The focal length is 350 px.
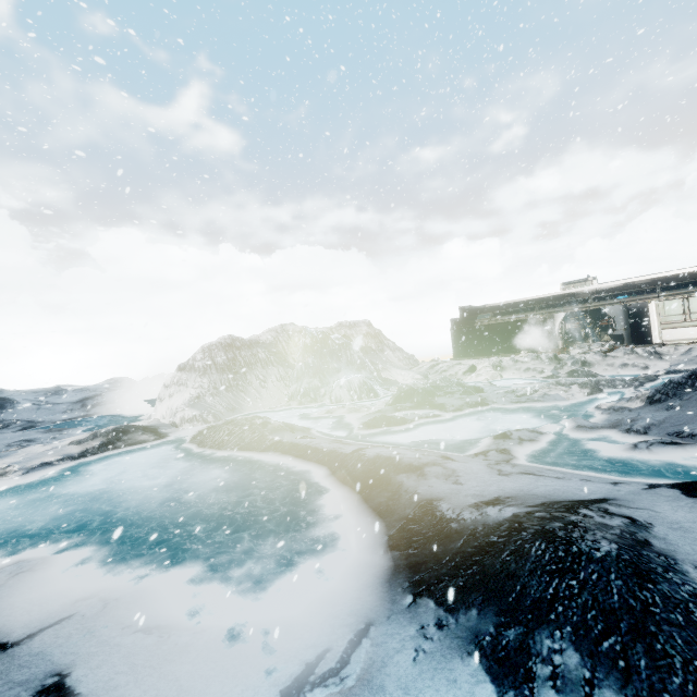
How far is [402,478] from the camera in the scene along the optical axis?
734 cm

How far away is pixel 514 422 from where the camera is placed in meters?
12.7

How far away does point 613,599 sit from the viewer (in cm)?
319

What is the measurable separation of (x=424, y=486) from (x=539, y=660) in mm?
3824

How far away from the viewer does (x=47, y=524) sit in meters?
8.52

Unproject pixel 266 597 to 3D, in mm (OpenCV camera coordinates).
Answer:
(-1144, 3462, 4848)

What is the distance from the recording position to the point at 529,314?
27422mm

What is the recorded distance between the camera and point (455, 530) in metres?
4.95

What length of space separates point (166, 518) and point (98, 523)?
169 centimetres

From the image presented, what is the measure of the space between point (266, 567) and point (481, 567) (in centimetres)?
339

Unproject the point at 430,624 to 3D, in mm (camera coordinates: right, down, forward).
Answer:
(864, 2903, 3664)

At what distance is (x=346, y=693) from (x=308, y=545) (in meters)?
3.05

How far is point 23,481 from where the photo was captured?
11727 millimetres

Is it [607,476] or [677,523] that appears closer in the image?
[677,523]

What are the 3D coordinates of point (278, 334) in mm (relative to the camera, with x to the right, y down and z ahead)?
(-6009, -1165, 29812)

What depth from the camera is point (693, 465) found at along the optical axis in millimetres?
7250

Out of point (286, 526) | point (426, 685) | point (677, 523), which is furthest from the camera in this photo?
point (286, 526)

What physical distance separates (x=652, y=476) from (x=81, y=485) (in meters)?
15.5

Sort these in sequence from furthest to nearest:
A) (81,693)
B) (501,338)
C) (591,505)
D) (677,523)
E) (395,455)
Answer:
1. (501,338)
2. (395,455)
3. (591,505)
4. (677,523)
5. (81,693)

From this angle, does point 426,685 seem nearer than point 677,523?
Yes

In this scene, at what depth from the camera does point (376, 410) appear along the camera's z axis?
1638 centimetres

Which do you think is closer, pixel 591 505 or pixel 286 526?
pixel 591 505

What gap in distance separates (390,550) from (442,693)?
2257mm
